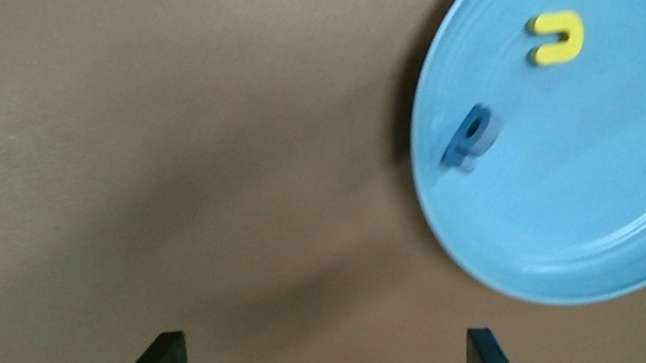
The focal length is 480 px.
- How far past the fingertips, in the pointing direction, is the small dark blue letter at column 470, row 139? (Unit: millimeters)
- Approximately 66 millimeters
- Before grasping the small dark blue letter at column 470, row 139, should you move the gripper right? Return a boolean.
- True
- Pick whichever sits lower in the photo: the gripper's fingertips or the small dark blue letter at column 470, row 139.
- The gripper's fingertips
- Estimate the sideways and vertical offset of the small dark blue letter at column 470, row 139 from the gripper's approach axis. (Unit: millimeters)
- 63 millimeters right / 64 millimeters up
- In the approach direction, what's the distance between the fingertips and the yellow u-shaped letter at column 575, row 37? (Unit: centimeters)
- Approximately 7.4 centimeters
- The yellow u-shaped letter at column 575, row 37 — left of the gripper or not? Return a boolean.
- False
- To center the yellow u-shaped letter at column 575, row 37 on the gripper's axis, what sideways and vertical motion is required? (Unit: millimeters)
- 115 millimeters right / 112 millimeters up
